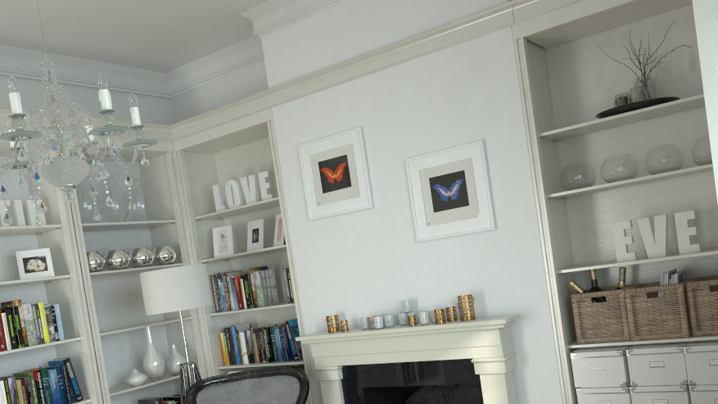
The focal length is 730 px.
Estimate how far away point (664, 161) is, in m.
3.572
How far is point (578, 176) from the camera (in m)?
3.830
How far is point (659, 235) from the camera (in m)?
3.667
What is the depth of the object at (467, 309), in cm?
408.1
